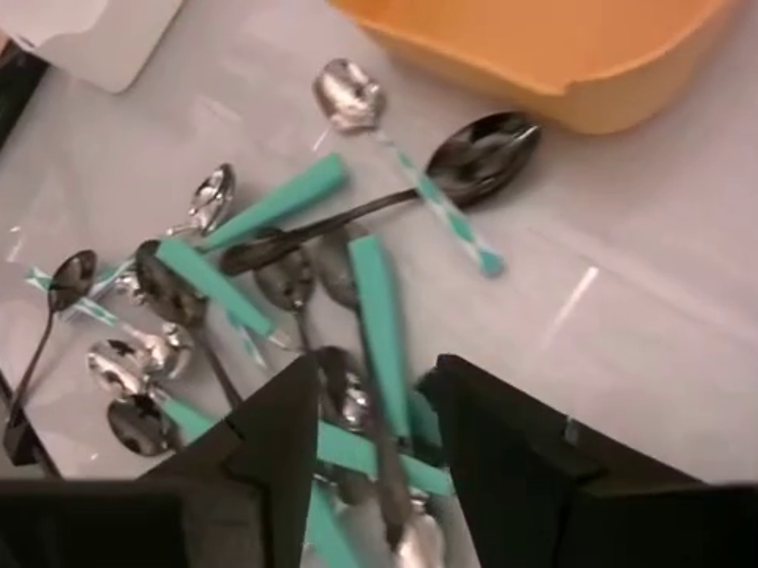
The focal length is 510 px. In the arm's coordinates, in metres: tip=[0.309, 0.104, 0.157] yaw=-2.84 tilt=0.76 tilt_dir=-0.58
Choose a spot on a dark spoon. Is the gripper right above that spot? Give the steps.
Dark spoon: pixel (73, 278)
Going straight down, the gripper lands at: (523, 382)
Gap right in the picture ≈ -0.331 m
Gap up in the picture ≈ 0.083 m
Picture right, in the arm's axes = (cos(yaw), sin(yaw)) = (cos(-2.84), sin(-2.84)) = (-0.955, -0.297)
Picture up, in the arm's axes = (-sin(yaw), cos(yaw)) = (0.297, -0.955)
Move = gap right × picture right + gap up × picture up = -0.331 × (-0.955, -0.297) + 0.083 × (0.297, -0.955) = (0.341, 0.019) m
Target = tip + move = (0.309, 0.104) + (0.341, 0.019) = (0.650, 0.123) m
Length of the move = √(0.341² + 0.019²) = 0.342 m
Lined up (within 0.02 m)? 0.342 ≥ 0.02, so no
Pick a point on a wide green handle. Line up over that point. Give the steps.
Wide green handle: pixel (321, 180)
Going straight down, the gripper lands at: (523, 382)
Gap right in the picture ≈ -0.109 m
Gap up in the picture ≈ 0.124 m
Picture right, in the arm's axes = (cos(yaw), sin(yaw)) = (cos(-2.84), sin(-2.84)) = (-0.955, -0.297)
Picture up, in the arm's axes = (-sin(yaw), cos(yaw)) = (0.297, -0.955)
Move = gap right × picture right + gap up × picture up = -0.109 × (-0.955, -0.297) + 0.124 × (0.297, -0.955) = (0.141, -0.086) m
Target = tip + move = (0.309, 0.104) + (0.141, -0.086) = (0.450, 0.018) m
Length of the move = √(0.141² + (-0.086)²) = 0.165 m
Lined up already (within 0.02 m)? 0.165 ≥ 0.02, so no
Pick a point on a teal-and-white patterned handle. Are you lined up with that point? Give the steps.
Teal-and-white patterned handle: pixel (487, 259)
Going straight down, the gripper lands at: (523, 382)
Gap right in the picture ≈ -0.011 m
Gap up in the picture ≈ 0.061 m
Picture right, in the arm's axes = (cos(yaw), sin(yaw)) = (cos(-2.84), sin(-2.84)) = (-0.955, -0.297)
Picture up, in the arm's axes = (-sin(yaw), cos(yaw)) = (0.297, -0.955)
Move = gap right × picture right + gap up × picture up = -0.011 × (-0.955, -0.297) + 0.061 × (0.297, -0.955) = (0.029, -0.055) m
Target = tip + move = (0.309, 0.104) + (0.029, -0.055) = (0.338, 0.049) m
Length of the move = √(0.029² + (-0.055)²) = 0.062 m
Lined up (within 0.02 m)? 0.062 ≥ 0.02, so no
